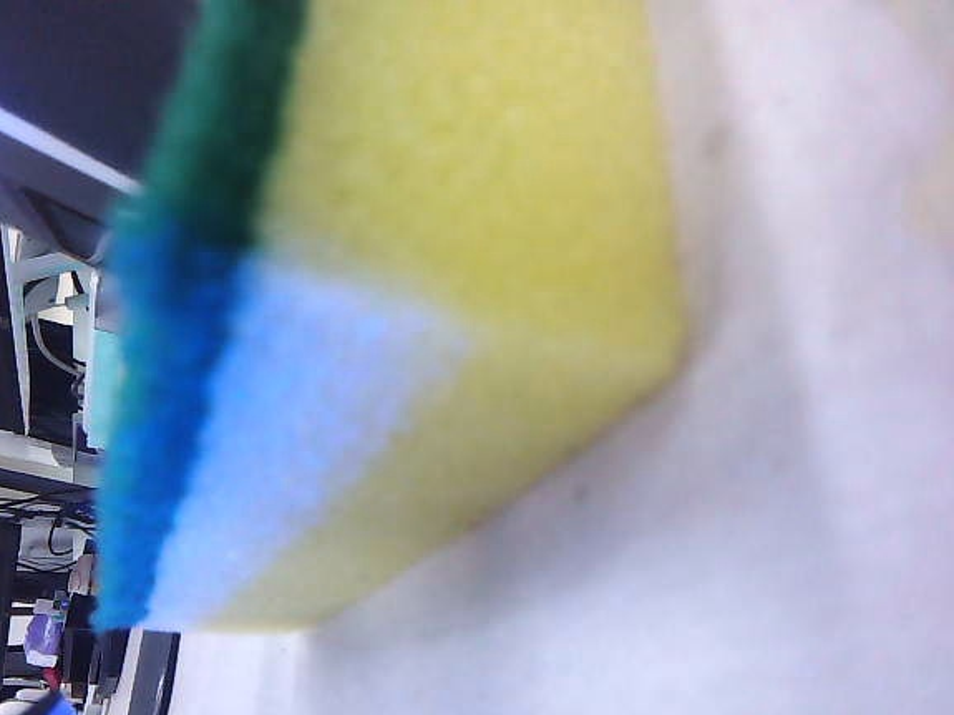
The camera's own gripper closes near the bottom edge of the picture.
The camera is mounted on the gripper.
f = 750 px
(1) how far left or right do the fingers have to go to be in line with the sponge near (440, 282)
Reply in plain English.
Solution: To line the gripper up with the sponge near (440, 282), it needs to move 1.0 cm right.
(2) how far up or down should you move the gripper, in its own frame, to line up on the sponge near (440, 282)? Reply in plain English.
Solution: In the tool frame, the up-or-down offset from the tool line to the sponge near (440, 282) is 6.8 cm up.
